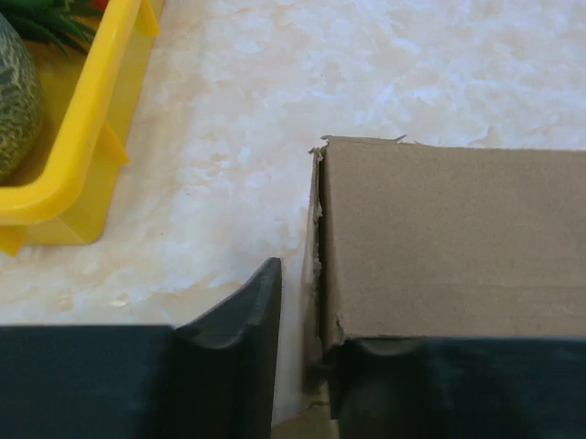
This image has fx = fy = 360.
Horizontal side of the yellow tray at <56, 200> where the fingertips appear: right
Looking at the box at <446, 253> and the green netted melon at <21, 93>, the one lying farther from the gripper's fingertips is the green netted melon.
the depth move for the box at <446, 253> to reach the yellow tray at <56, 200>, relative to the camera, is farther
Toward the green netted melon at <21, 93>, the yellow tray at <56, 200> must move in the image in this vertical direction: up.
